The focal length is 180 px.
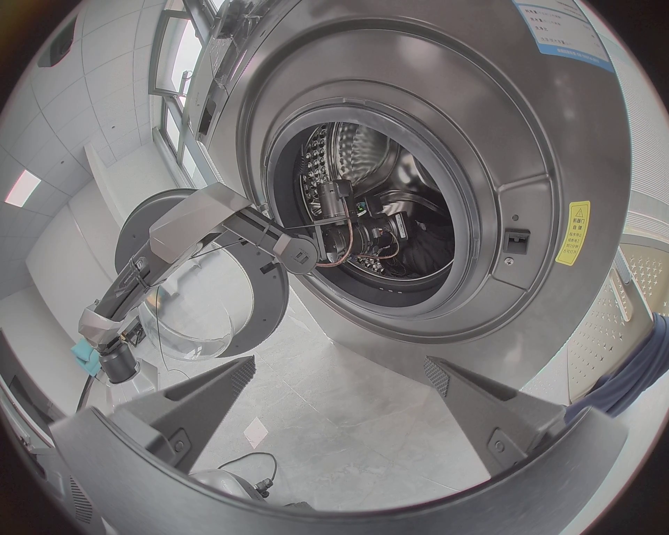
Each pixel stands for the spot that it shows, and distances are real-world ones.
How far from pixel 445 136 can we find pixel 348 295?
29.7 cm

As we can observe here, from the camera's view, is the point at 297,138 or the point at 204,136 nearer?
the point at 297,138

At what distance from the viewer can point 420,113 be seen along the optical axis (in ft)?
0.33

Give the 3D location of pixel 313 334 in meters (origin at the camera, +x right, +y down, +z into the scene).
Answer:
(-0.089, 0.283, 0.731)

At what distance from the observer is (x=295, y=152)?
9.26 inches

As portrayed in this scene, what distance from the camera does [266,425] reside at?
461mm

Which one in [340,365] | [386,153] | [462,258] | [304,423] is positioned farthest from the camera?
[340,365]

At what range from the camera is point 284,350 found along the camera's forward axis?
2.346 feet

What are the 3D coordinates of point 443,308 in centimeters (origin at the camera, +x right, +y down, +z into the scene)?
(14.0, 5.3, 21.0)

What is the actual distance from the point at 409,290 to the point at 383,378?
0.34 m

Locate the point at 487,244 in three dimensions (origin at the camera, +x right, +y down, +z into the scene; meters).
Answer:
(0.134, -0.020, 0.129)

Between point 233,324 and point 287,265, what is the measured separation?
10.59 inches

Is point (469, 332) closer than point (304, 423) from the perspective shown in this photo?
Yes

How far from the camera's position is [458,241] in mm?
145

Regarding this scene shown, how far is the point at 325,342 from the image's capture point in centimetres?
67.2

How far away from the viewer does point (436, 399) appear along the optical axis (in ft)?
1.21

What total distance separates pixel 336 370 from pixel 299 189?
55.4 cm

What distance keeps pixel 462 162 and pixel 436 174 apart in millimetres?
23

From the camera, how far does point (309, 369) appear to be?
59.9 centimetres

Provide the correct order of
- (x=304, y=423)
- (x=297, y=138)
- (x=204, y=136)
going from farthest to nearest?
(x=304, y=423), (x=204, y=136), (x=297, y=138)

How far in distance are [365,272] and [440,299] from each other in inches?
7.76

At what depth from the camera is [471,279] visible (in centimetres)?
15.8

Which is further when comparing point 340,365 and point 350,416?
point 340,365
